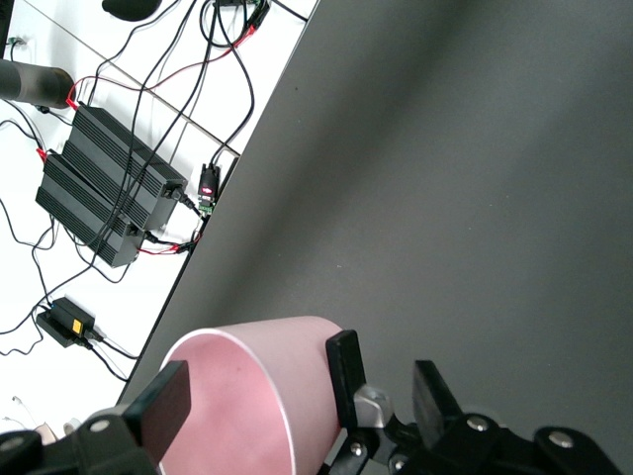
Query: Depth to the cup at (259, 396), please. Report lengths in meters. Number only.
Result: 0.195
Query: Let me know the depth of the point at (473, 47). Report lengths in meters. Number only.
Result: 0.503
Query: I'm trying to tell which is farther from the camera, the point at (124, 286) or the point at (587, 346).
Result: point at (124, 286)
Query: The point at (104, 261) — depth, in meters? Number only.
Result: 0.840
